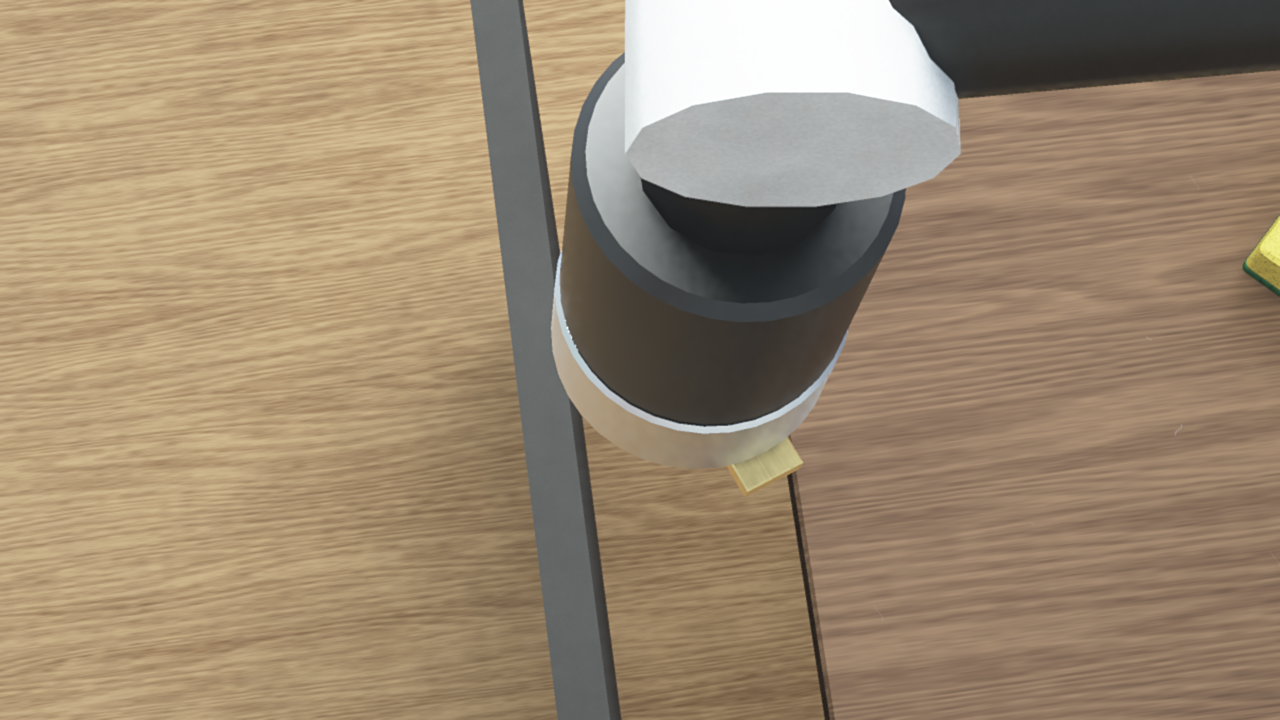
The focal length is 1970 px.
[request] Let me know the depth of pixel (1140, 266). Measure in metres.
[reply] 0.941 meters.
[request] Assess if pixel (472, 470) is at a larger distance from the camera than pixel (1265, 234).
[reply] Yes.
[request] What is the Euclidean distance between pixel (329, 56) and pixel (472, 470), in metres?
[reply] 0.385 meters.
